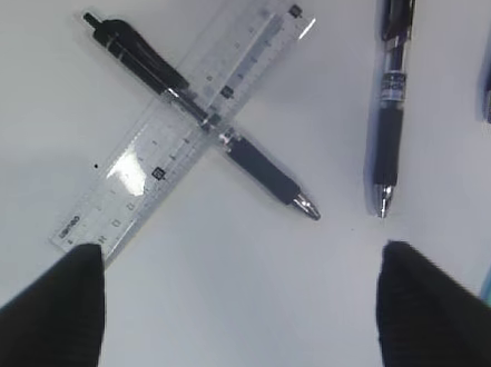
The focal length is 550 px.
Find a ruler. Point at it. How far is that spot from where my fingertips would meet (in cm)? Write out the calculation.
Where the fingertips would meet: at (242, 281), depth: about 12.0 cm
Ruler: at (247, 36), depth: about 26.9 cm
Forward = object depth - fingertip depth = 26.9 - 12.0 = 14.9 cm
Right of the fingertips: about 0.5 cm
Down from the fingertips: about -8.2 cm
Distance = sqrt(forward^2 + right^2 + down^2) = sqrt(14.9^2 + 0.5^2 + (-8.2)^2) = 17.0 cm
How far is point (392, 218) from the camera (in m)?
0.275
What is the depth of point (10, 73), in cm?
25.8
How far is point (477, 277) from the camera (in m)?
0.278
